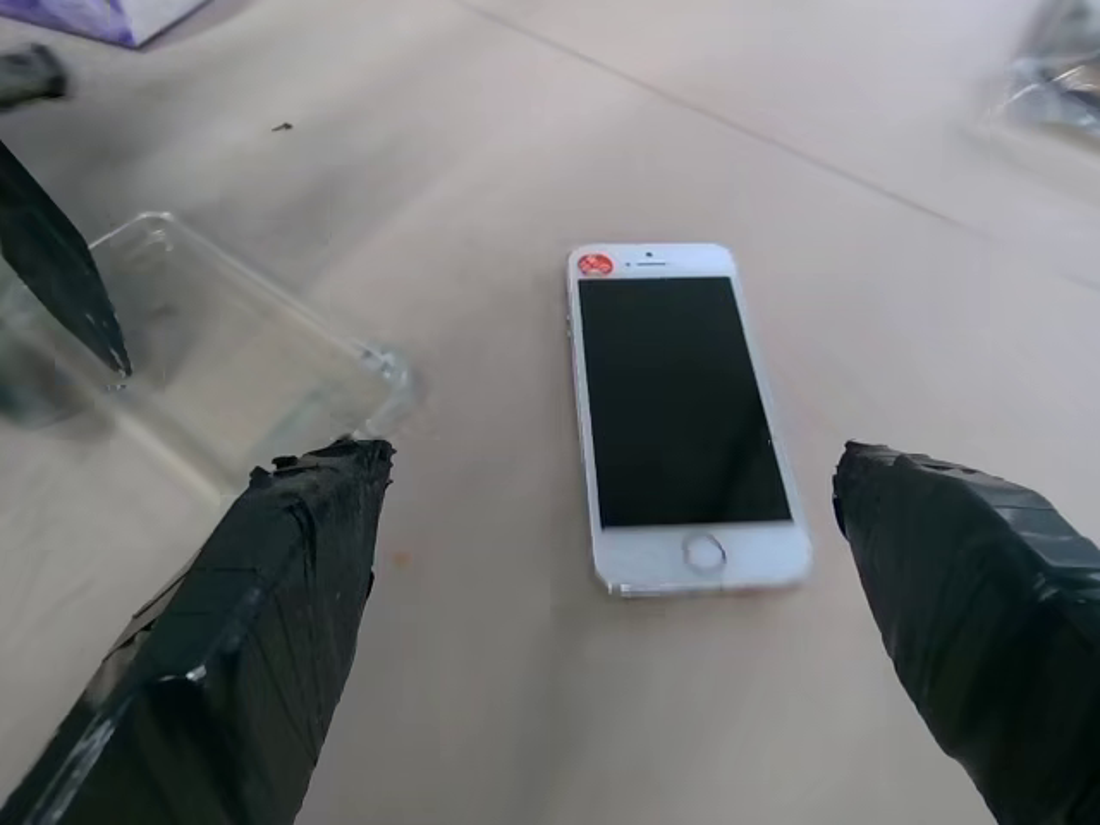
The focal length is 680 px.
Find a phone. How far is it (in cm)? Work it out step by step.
Pixel: (679, 411)
Endpoints: (578, 426), (769, 406)
Size in pixels = sqrt((769 - 578)**2 + (426 - 406)**2) = 192 px
Physical size ~ 5.5 cm
Depth = focal length * physical size / size in pixels = 680 * 5.5 / 192 = 19.5 cm
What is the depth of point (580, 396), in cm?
19.4
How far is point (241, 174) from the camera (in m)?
0.255
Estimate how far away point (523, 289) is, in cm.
22.3
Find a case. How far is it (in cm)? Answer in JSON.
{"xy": [243, 361], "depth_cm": 20.4}
